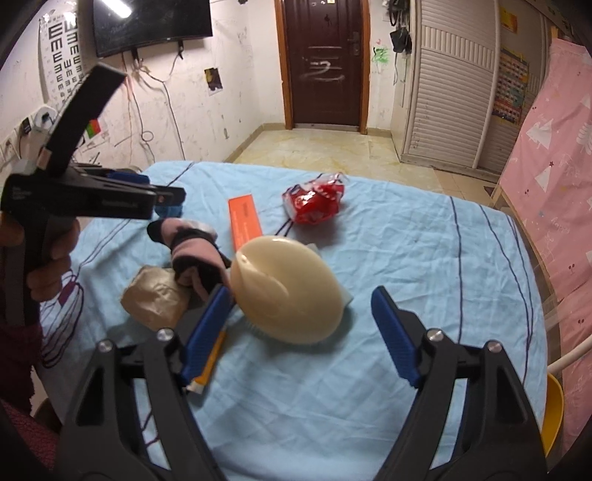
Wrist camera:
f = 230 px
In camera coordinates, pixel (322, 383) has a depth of 11.4 centimetres.
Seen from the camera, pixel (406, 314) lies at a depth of 8.5 centimetres.
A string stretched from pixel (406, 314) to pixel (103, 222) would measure 36.8 centimetres.
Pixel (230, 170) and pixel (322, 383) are 26.9 centimetres apart.
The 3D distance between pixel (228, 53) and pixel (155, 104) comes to 96.0 centimetres.
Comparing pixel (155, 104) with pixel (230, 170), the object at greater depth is pixel (155, 104).
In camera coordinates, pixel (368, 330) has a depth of 13.6 centimetres.
